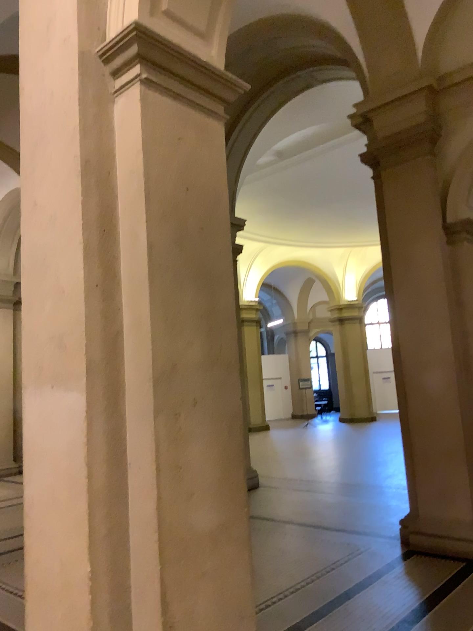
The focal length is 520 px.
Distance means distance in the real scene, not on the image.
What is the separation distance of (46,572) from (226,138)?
216 centimetres

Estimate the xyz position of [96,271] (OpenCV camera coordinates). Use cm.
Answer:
(-58, -16, 217)

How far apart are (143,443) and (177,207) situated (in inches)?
40.3

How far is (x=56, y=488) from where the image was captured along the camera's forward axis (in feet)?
7.16

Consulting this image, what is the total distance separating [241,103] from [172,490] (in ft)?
6.26

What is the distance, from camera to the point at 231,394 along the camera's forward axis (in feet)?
7.81

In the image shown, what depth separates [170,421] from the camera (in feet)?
6.94

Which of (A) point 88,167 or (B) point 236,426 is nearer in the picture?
(A) point 88,167

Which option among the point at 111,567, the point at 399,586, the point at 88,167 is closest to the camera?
the point at 111,567

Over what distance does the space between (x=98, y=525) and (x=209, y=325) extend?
3.04 feet

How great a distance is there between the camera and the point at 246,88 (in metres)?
2.69

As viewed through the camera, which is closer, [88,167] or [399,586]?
[88,167]

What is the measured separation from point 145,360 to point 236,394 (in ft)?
1.57

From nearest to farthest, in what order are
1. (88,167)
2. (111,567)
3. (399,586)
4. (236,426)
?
1. (111,567)
2. (88,167)
3. (236,426)
4. (399,586)

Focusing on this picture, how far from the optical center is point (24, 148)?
2.44 metres

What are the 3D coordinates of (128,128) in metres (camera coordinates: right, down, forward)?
(-0.47, -0.79, 2.28)

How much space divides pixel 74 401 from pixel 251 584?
113cm

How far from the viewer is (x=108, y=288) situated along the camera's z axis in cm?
217

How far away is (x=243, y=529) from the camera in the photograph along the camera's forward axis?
7.69 feet

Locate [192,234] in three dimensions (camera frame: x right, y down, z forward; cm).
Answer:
(-20, -34, 237)

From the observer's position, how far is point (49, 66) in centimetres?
245

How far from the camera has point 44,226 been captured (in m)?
2.34

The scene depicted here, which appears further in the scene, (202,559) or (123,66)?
(123,66)
